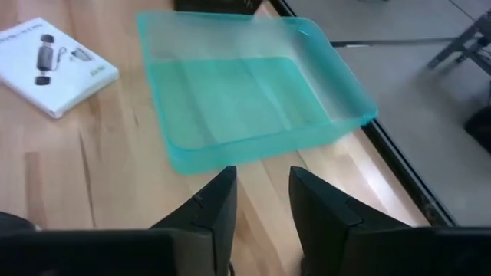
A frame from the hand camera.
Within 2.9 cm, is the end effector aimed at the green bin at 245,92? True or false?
true
